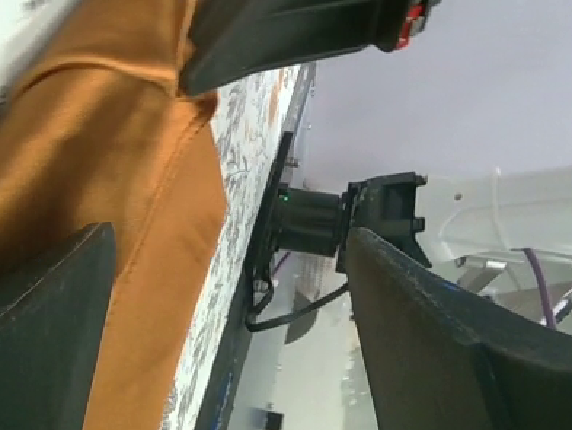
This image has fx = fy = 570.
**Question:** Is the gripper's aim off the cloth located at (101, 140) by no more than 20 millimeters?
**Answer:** No.

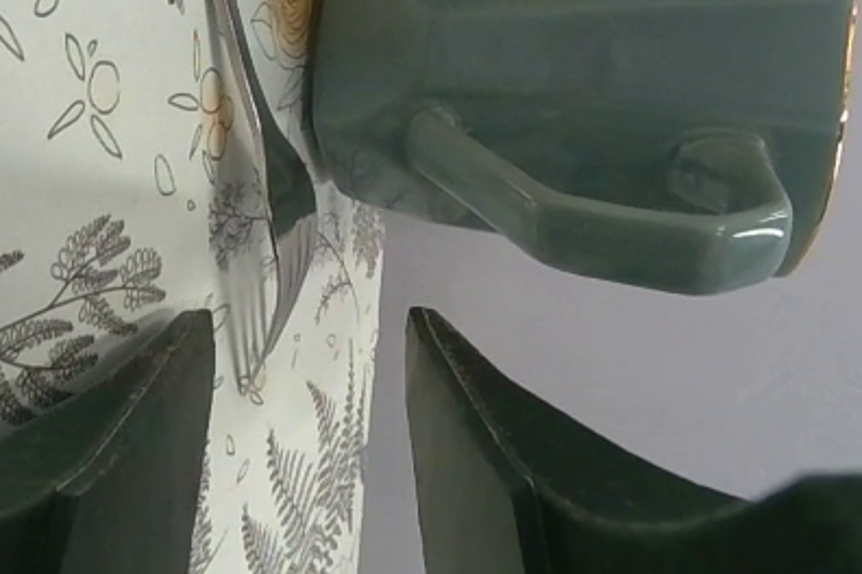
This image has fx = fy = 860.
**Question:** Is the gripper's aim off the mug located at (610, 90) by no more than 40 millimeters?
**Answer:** No.

